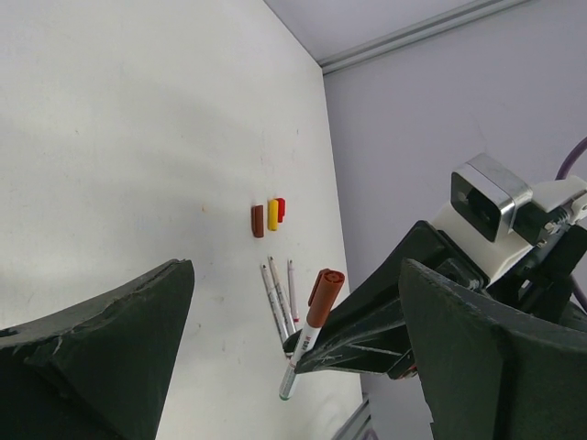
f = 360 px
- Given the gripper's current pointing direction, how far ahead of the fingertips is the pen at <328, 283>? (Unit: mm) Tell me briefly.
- About 12 millimeters along the axis.
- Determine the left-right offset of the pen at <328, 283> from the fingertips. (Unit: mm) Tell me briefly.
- About 17 millimeters right.
